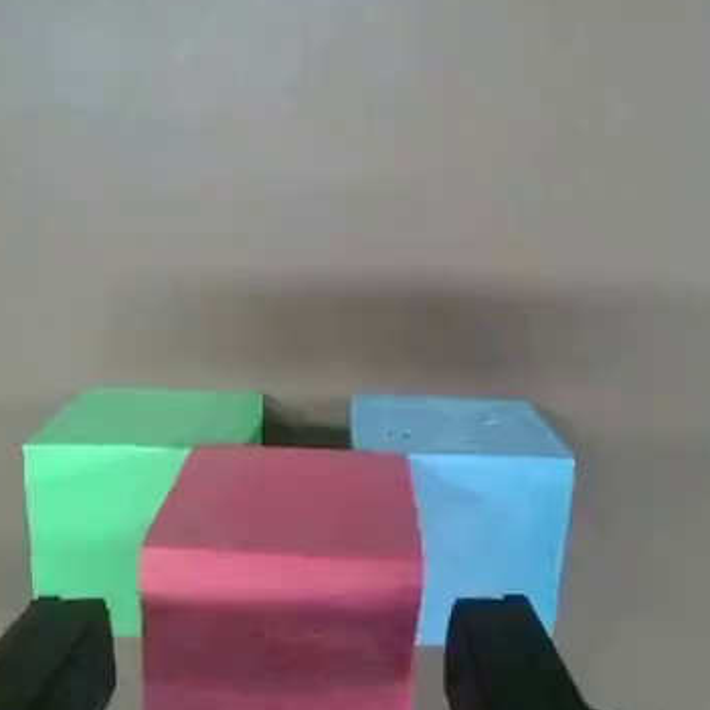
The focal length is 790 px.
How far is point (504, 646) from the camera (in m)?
0.119
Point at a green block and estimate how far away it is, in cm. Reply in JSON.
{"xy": [102, 464], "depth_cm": 21.8}
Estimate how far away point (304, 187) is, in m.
0.254
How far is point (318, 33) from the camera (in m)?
0.242
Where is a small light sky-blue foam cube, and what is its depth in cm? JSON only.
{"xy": [494, 472], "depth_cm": 21.8}
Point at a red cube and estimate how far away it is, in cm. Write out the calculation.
Position in the image: (282, 563)
Edges: (144, 614), (414, 627)
Apparent size = sqrt((414 - 144)^2 + (627 - 614)^2) = 270 px
Real size ≈ 5.7 cm
Depth = focal length * real size / apparent size = 790 * 5.7 / 270 = 16.7 cm
